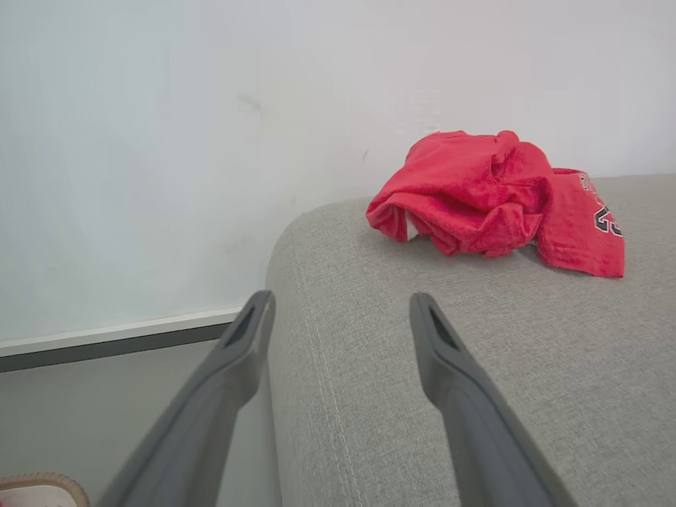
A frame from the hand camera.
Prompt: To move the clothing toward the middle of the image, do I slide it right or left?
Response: Left

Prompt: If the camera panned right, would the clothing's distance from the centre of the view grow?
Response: No

